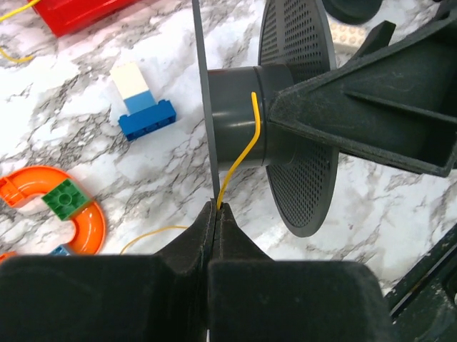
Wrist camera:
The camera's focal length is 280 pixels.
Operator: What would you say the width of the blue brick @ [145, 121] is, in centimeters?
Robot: 2.9 cm
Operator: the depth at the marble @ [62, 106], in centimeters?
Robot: 33.1 cm
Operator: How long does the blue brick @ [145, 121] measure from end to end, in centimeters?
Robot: 6.2 cm
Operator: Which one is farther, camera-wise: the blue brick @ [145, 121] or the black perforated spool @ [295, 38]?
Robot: the blue brick
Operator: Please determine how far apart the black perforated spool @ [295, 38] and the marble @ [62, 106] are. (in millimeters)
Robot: 287 mm
